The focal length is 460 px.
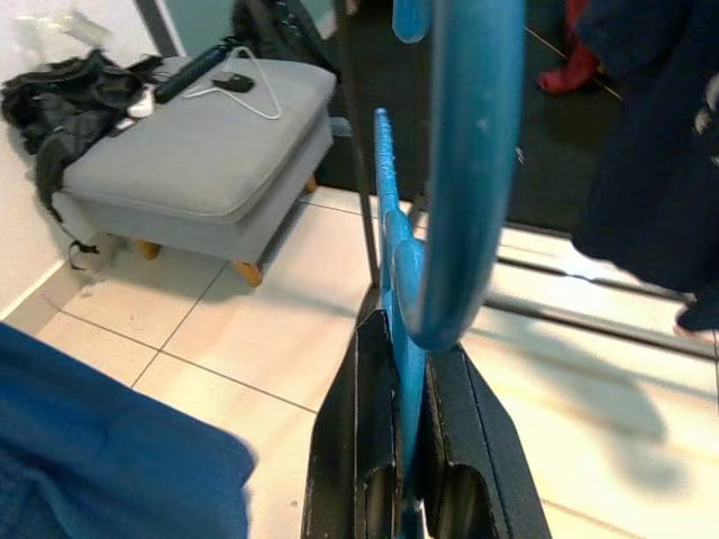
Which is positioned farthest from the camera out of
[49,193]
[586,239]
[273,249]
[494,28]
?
[273,249]

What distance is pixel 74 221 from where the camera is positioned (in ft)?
3.415

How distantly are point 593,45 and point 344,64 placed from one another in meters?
0.303

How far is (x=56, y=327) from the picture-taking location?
1166 mm

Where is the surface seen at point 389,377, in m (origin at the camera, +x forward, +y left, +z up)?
(0.073, -0.005, -0.018)

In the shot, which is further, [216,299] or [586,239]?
[216,299]

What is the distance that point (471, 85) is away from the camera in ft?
0.233

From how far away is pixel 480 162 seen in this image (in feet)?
0.236

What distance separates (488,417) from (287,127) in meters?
0.974

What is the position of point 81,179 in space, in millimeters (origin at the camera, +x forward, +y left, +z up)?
(938, 576, 176)

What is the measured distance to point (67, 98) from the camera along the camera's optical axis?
963 mm

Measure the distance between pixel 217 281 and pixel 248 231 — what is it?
30.2 centimetres

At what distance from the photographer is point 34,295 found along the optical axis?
1.131 m

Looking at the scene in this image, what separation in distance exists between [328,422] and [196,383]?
1.030 meters

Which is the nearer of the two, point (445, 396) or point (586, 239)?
point (445, 396)

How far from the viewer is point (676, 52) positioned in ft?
1.615

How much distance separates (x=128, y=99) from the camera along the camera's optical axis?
1020mm

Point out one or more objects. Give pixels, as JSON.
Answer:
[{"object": "blue hanger", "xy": [465, 170]}]
